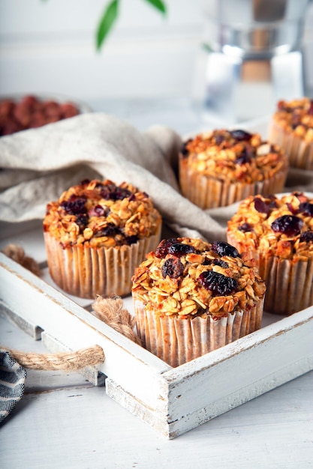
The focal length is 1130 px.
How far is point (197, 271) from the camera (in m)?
0.600
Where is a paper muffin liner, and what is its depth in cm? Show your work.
Location: (192, 332)
Edge pixels: (139, 336), (260, 324)
Size in pixels = √((260 − 139)² + (336 − 324)²) = 122 px
Actual size ≈ 6.4 cm
Distance = focal length × actual size ÷ size in pixels = 1130 × 6.4 ÷ 122 = 59.3 cm
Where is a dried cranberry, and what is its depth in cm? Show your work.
Location: (218, 283)
Edge pixels: (199, 277), (235, 288)
Size in pixels = √((235 − 199)² + (288 − 277)²) = 38 px
Actual size ≈ 2.0 cm
Distance = focal length × actual size ÷ size in pixels = 1130 × 2.0 ÷ 38 = 59.5 cm
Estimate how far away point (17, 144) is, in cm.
75.6
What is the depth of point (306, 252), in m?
0.637
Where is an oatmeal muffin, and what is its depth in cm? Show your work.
Location: (195, 299)
Edge pixels: (136, 318), (258, 276)
Size in pixels = √((258 − 136)² + (318 − 276)²) = 129 px
Actual size ≈ 6.8 cm
Distance = focal length × actual size ÷ size in pixels = 1130 × 6.8 ÷ 129 = 59.6 cm
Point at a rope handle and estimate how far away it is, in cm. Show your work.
Location: (59, 359)
Edge pixels: (3, 349), (104, 358)
Size in pixels = √((104 − 3)² + (358 − 349)²) = 101 px
Actual size ≈ 5.4 cm
Distance = focal length × actual size ÷ size in pixels = 1130 × 5.4 ÷ 101 = 60.4 cm
